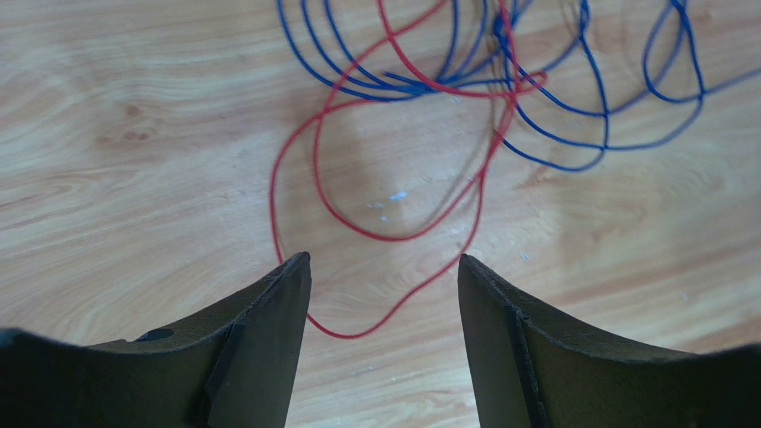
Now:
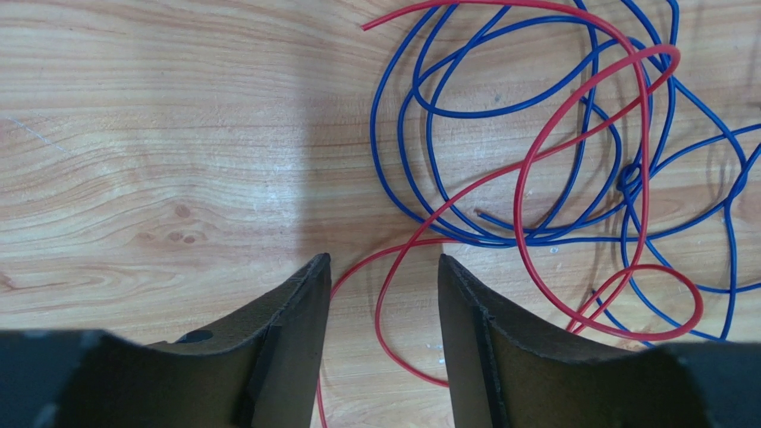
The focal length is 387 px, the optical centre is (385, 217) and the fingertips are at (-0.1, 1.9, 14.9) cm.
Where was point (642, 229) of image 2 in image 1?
[522, 70]
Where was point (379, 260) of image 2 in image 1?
[310, 130]
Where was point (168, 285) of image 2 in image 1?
[131, 183]
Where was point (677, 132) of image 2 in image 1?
out of view
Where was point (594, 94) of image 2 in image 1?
out of view
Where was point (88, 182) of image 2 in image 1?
[42, 95]
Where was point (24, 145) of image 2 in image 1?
out of view
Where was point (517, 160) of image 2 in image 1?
[406, 24]
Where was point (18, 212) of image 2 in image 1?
out of view
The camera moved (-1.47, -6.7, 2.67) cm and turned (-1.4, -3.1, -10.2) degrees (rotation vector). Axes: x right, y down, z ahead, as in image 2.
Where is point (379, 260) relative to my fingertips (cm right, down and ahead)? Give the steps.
In image 1: (310, 130)
Lens distortion: small
Corrected for the turn = (310, 130) rotated by (1.4, 3.1, 10.2) degrees = (348, 111)
Shift in y = 111 − 260 = -149 px
Pixels from centre = 111 − 217 = -106 px
Depth = (focal length × move down − pixels from centre × move ahead) ÷ shift = (387 × (-6.7) − (-106) × 2.67) ÷ (-149) = (-2592.9 − (-283.02)) ÷ (-149) = -2309.88 ÷ (-149) = 15.5 cm
Right of the camera = (x − centre x) × depth ÷ focal length = (379 − 385) × 15.5 ÷ 387 = -0.2 cm
Down from the camera = (y − centre y) × depth ÷ focal length = (260 − 217) × 15.5 ÷ 387 = 1.7 cm
Offset = (right, down, depth) − fingertips = (-0.2, 1.7, 15.5) − (-0.1, 1.9, 14.9) = (-0.1, -0.2, 0.6) cm
Between the fingers? maybe
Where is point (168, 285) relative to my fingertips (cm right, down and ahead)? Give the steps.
In image 1: (131, 183)
Lens distortion: small
Corrected for the turn = (131, 183) rotated by (1.4, 3.1, 10.2) degrees = (169, 133)
Shift in y = 133 − 285 = -152 px
Pixels from centre = 133 − 217 = -84 px
Depth = (focal length × move down − pixels from centre × move ahead) ÷ shift = (387 × (-6.7) − (-84) × 2.67) ÷ (-152) = (-2592.9 − (-224.28)) ÷ (-152) = -2368.62 ÷ (-152) = 15.6 cm
Right of the camera ≈ -8.9 cm
Down from the camera ≈ 2.8 cm
Offset = (right, down, depth) − fingertips = (-8.9, 2.8, 15.6) − (-0.1, 1.9, 14.9) = (-8.8, 0.9, 0.7) cm
Between the fingers? no
